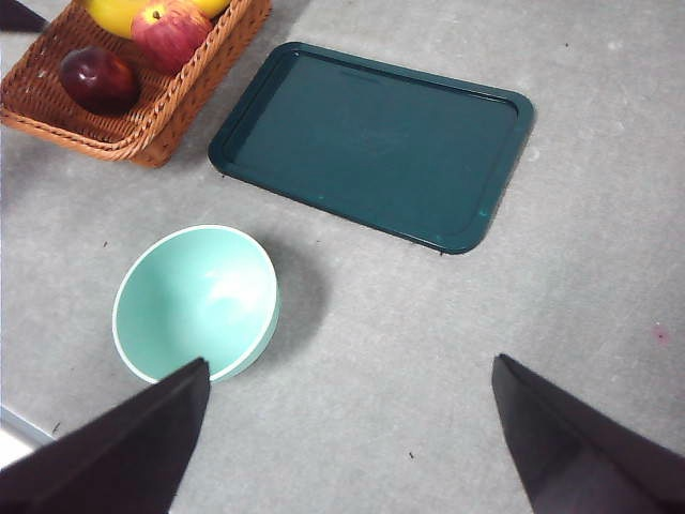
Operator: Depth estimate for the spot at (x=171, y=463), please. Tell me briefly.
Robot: 0.102 meters from the camera.
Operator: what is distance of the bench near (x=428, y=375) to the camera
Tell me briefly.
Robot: Around 0.347 meters.
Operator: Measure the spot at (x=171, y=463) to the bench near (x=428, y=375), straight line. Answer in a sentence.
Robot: The distance is about 0.266 meters.
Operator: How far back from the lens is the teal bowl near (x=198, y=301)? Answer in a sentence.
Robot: I'd estimate 0.399 meters.
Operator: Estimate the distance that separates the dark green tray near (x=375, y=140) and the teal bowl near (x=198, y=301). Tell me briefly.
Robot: 0.208 meters
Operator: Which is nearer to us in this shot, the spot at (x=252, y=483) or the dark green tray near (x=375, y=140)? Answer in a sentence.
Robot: The spot at (x=252, y=483) is the nearer one.
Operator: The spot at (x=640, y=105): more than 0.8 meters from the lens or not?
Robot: No
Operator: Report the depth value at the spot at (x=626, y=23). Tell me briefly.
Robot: Roughly 0.447 meters.
